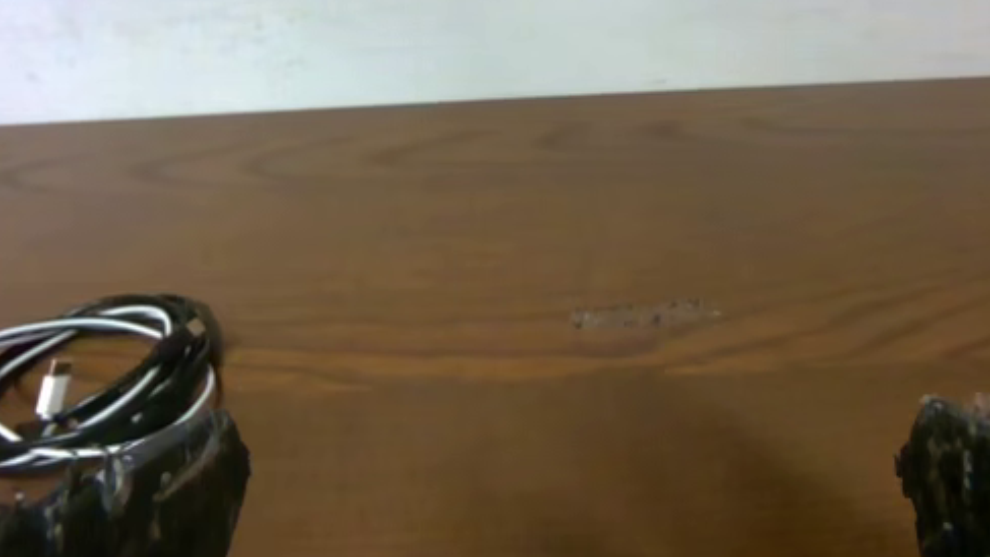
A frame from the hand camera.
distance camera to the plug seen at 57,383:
33.5 centimeters
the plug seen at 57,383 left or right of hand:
left
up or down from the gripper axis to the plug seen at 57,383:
down
